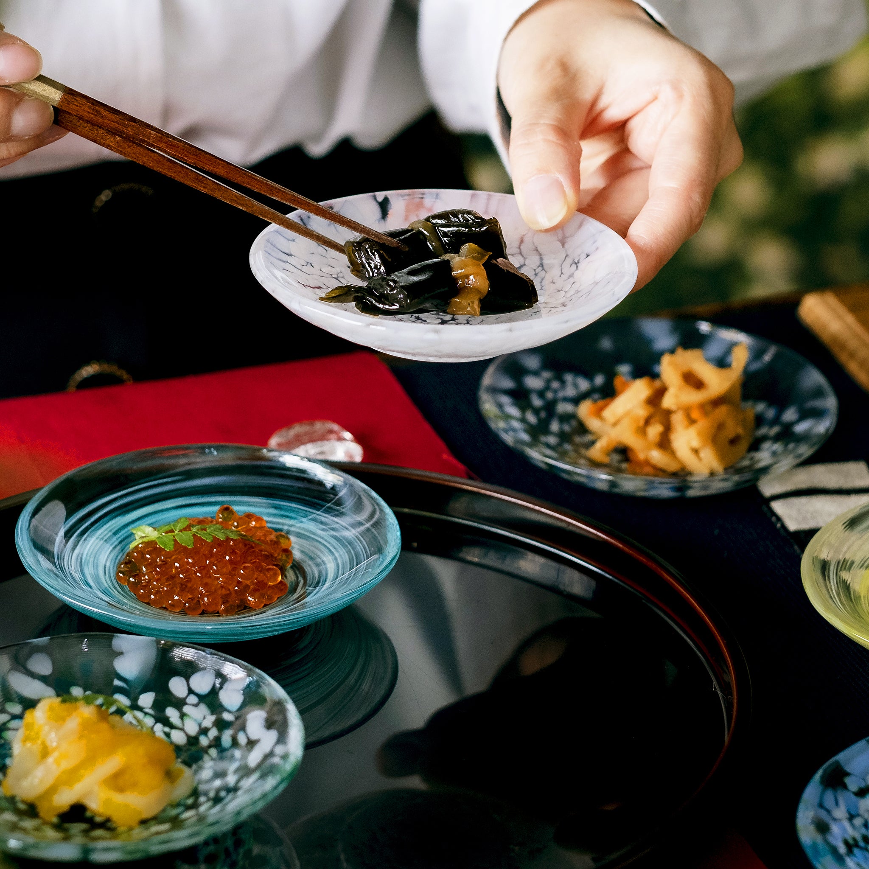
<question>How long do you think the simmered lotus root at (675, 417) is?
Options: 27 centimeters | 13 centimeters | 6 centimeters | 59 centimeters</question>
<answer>6 centimeters</answer>
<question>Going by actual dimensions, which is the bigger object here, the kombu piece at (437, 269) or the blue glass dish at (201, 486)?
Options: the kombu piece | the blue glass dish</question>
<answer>the blue glass dish</answer>
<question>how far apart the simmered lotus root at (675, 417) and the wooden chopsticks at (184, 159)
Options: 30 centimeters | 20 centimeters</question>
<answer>20 centimeters</answer>
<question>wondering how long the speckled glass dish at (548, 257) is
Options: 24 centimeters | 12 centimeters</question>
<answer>12 centimeters</answer>
